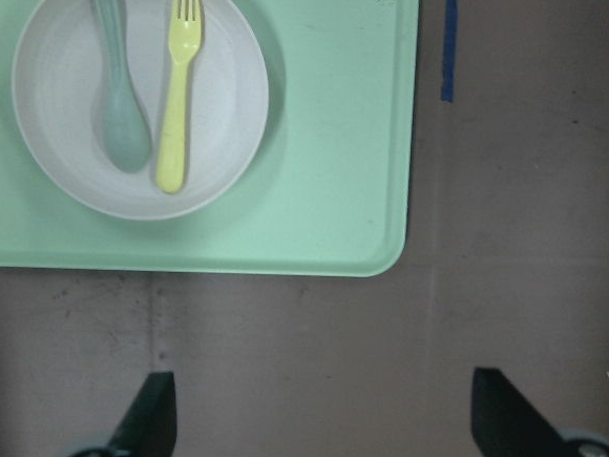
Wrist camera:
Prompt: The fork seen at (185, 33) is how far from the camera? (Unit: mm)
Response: Looks like 385mm.

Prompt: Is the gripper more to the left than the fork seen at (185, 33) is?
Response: No

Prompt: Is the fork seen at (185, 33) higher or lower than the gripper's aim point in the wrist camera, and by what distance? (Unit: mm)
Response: Offset is 168mm up.

